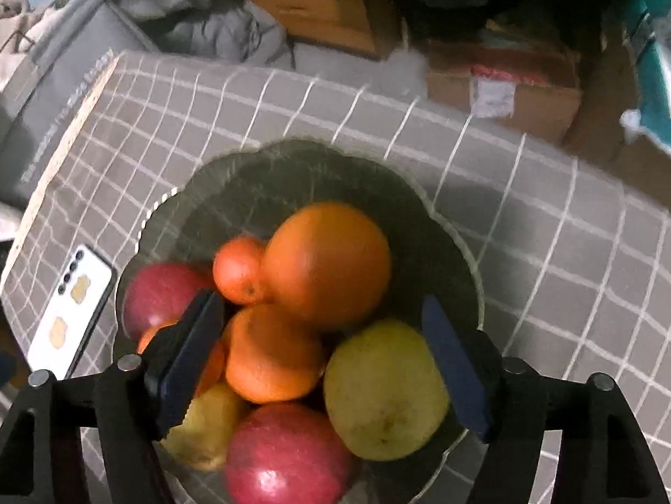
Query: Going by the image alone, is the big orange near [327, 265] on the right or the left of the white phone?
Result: right
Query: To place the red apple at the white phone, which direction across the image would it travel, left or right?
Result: left
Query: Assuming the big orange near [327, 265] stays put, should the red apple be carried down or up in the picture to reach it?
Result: up
